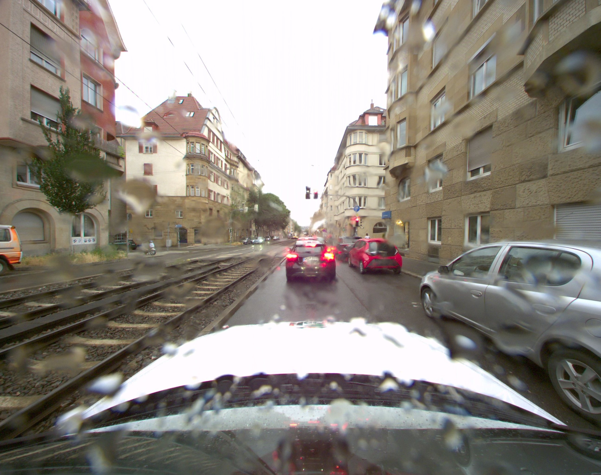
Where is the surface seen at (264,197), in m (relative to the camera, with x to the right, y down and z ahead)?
(-10.29, -9.68, 57.49)

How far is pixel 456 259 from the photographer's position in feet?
12.1

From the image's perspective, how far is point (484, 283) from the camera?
2.96m

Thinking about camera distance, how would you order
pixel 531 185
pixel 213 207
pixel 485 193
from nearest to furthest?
pixel 531 185 < pixel 485 193 < pixel 213 207

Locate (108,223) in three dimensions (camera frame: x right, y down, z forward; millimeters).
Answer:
(-16140, -1002, 18463)

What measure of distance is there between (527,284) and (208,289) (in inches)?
289

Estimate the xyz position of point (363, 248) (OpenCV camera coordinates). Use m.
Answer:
(2.45, 0.51, 9.39)

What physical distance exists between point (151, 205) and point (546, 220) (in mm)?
41576

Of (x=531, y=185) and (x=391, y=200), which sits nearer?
(x=531, y=185)

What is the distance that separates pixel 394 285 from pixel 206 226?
34248 mm

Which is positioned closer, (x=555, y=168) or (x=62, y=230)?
(x=555, y=168)

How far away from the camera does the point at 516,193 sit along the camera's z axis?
7243 mm

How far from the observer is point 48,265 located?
1051 centimetres

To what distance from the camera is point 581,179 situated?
5532mm

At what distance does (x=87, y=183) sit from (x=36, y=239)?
510cm

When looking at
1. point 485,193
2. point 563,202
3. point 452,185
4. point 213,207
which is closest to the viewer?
point 563,202

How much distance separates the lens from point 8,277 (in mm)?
8511

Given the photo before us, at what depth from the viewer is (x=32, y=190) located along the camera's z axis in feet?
43.7

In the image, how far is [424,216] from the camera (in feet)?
42.2

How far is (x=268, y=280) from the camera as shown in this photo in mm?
7991

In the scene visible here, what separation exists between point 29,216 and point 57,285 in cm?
1150

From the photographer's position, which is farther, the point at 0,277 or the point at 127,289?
the point at 0,277

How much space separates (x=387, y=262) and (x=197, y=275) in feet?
25.2
